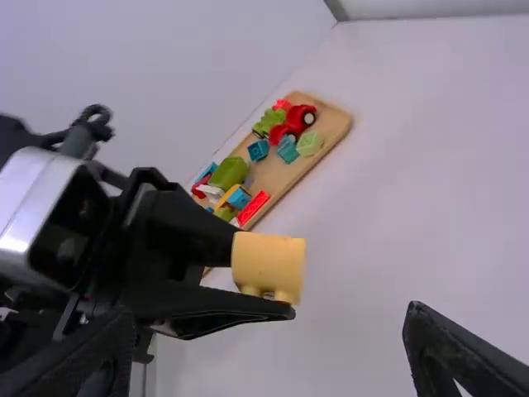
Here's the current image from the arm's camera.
Ignore everything else; how wide is the block at (311, 141), in inches? Answer: 1.7
Depth to the block at (311, 141), please. Answer in inches. Answer: 19.3
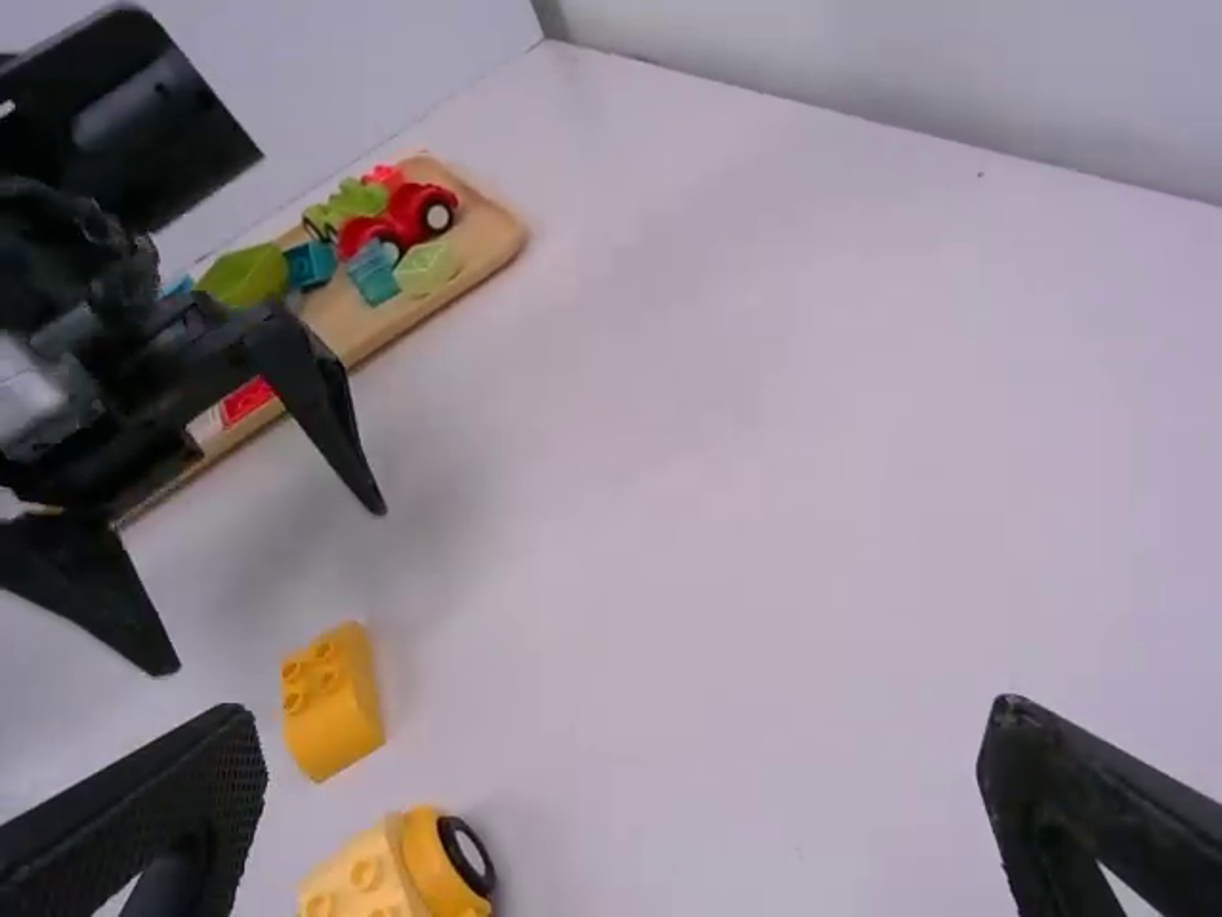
Depth to the black wheel at (464, 849), please. Answer in inches. Answer: 9.7
